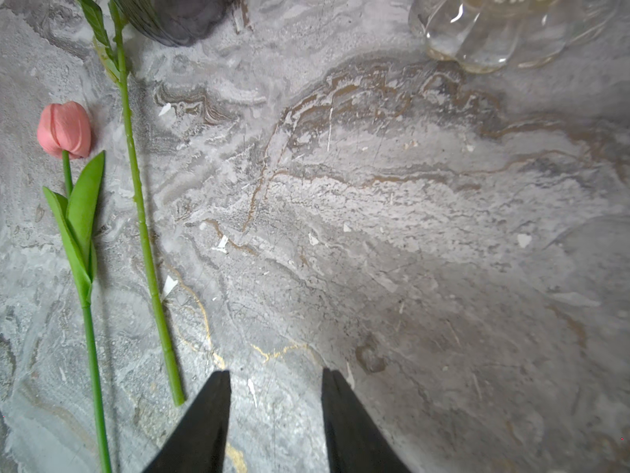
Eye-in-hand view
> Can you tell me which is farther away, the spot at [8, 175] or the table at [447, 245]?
The spot at [8, 175].
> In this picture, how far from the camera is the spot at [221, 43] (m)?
0.195 m.
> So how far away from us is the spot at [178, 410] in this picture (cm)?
15.4 cm.
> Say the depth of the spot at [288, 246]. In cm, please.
15.6 cm.
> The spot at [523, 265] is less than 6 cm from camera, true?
No.
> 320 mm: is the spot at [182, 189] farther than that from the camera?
No.
